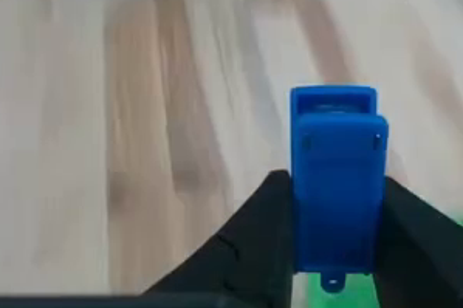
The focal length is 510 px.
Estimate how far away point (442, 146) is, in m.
0.415
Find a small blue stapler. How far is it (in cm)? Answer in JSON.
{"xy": [338, 183], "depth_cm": 9.2}
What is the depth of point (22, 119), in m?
0.355
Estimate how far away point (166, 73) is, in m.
0.408
